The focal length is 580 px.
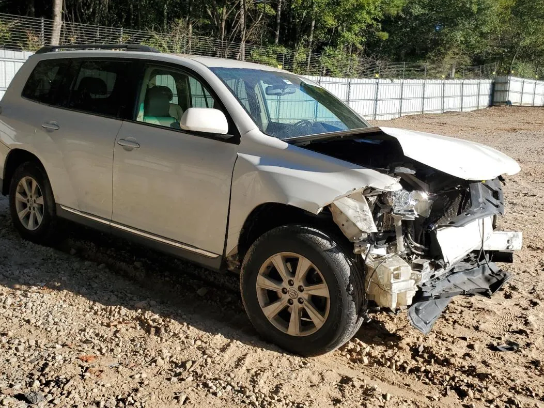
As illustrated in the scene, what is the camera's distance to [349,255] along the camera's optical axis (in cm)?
347

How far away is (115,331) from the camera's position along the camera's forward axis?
392cm

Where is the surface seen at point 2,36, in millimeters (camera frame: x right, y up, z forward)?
(-8861, 5491, 18784)

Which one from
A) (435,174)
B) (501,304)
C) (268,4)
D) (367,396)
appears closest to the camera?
(367,396)

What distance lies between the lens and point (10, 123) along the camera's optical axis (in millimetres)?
5598

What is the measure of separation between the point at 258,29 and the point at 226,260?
35.8 meters

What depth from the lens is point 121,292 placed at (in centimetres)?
461

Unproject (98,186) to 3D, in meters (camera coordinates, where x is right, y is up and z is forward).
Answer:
(-1.44, 0.15, 4.75)

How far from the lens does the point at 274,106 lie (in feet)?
14.4

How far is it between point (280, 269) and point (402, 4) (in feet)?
146

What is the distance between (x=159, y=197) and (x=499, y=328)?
2.66 meters

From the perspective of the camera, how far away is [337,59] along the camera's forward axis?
2846 cm

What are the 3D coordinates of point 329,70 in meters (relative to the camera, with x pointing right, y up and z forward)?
(2.80, 6.53, 28.16)

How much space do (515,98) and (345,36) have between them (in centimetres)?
1455

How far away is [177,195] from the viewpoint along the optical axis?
4163 millimetres

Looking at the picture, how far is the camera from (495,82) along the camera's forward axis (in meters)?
43.0

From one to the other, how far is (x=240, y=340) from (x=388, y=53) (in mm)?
47086

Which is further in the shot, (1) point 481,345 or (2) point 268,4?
(2) point 268,4

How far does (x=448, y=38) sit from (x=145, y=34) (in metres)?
32.6

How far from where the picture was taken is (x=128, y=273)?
198 inches

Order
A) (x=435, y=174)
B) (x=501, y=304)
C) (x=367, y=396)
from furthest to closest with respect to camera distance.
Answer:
(x=501, y=304) → (x=435, y=174) → (x=367, y=396)

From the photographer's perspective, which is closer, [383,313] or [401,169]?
[401,169]

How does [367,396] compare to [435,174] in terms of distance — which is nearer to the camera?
[367,396]
